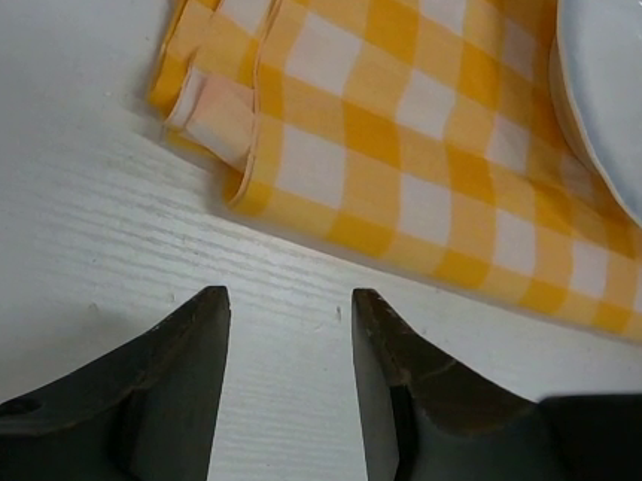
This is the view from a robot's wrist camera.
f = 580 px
What's the depth to the spot at 423,471?
a: 0.06 m
b: 0.04 m
a: 0.06 m
Depth to the spot at 105,331, please.
a: 0.18 m
b: 0.34 m
a: 0.18 m
depth from camera for the spot at 391,188
a: 0.12 m
b: 0.40 m
c: 0.22 m
c: 0.22 m
